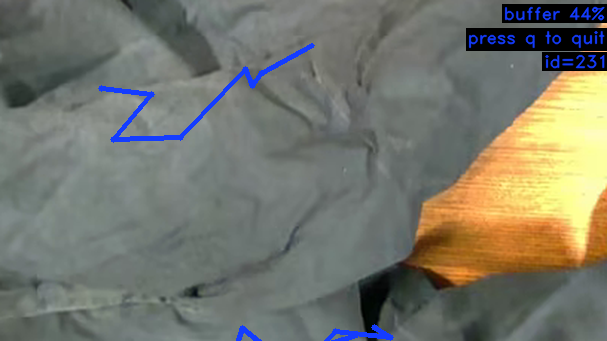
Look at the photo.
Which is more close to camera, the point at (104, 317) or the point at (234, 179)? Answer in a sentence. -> Looking at the point at (104, 317) and the point at (234, 179), what sits nearer the lens is the point at (234, 179).
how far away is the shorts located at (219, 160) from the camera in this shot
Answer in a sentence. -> The camera is separated from the shorts located at (219, 160) by 19.9 cm.
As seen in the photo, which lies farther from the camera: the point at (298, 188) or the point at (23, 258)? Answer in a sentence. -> In this photo, of the point at (298, 188) and the point at (23, 258), the more distant one is the point at (23, 258).
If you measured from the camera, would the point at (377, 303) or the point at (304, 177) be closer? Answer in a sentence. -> Between the point at (377, 303) and the point at (304, 177), the one closer to the camera is the point at (304, 177).
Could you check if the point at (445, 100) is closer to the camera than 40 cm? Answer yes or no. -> Yes
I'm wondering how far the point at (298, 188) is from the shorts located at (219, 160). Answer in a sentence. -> In the real scene, the shorts located at (219, 160) and the point at (298, 188) are separated by 3.5 cm, point to point.
